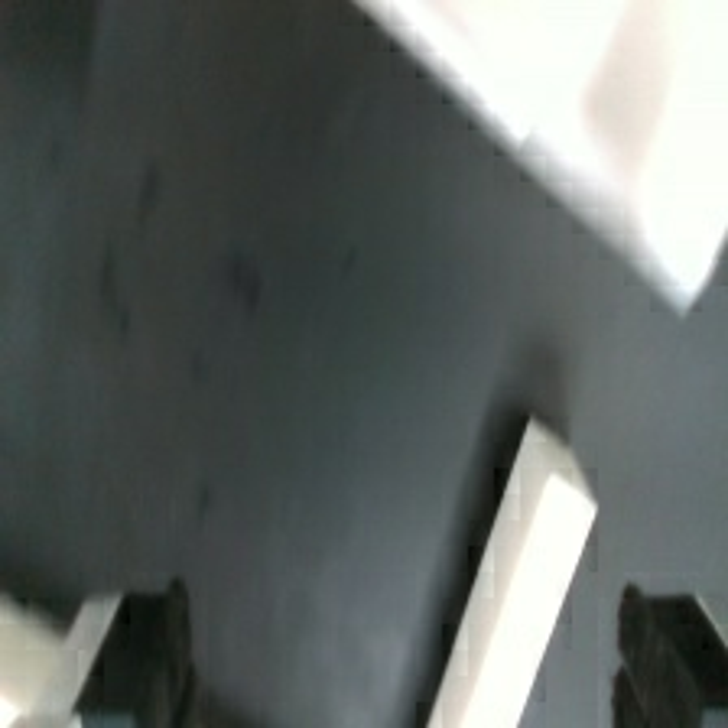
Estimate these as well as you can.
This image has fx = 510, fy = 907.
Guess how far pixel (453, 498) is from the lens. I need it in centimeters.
23.4

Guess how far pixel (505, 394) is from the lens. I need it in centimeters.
22.4

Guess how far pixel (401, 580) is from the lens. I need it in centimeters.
24.2

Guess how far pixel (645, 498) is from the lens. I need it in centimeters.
23.3

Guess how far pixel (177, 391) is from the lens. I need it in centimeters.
22.5

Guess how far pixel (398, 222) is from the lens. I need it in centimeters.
21.0

